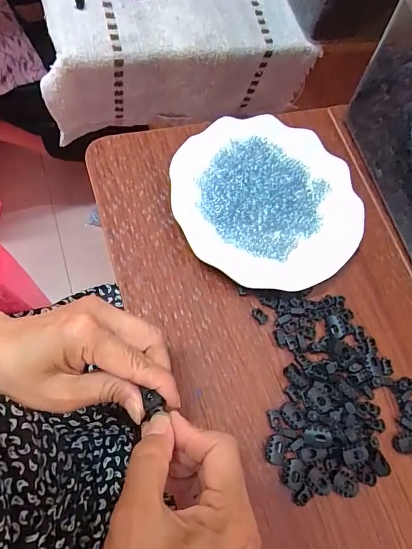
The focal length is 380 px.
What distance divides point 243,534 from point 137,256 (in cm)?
23.1

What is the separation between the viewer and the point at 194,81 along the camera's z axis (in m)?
0.523

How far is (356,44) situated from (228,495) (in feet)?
1.980

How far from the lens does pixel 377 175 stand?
0.421 meters

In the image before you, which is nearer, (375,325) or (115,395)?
(115,395)

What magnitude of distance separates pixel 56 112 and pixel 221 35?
23.1 centimetres

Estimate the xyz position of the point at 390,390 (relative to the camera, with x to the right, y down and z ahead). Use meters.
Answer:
(0.165, 0.104, 0.341)

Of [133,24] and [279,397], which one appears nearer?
[279,397]

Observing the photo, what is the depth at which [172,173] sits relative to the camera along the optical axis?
1.152ft

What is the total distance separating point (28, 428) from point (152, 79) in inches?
17.07

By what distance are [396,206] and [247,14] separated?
33.7 cm

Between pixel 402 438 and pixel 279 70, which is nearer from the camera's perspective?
pixel 402 438

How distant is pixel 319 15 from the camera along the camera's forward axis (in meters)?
0.487

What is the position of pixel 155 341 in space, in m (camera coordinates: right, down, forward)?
(-0.034, 0.045, 0.252)

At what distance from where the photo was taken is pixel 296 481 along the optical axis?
0.299 meters

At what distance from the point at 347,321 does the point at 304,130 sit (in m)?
0.201

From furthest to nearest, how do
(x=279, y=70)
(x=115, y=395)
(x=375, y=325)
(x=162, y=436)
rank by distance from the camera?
(x=279, y=70) → (x=375, y=325) → (x=115, y=395) → (x=162, y=436)

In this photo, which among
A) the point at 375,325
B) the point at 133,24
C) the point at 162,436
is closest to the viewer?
the point at 162,436

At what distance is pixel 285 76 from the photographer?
56.2cm

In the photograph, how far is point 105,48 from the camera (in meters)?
0.450

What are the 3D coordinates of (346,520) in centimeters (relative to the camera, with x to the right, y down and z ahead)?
(11.2, 19.6, 30.4)

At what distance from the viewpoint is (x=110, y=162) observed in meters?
0.372

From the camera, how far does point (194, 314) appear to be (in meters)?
0.342
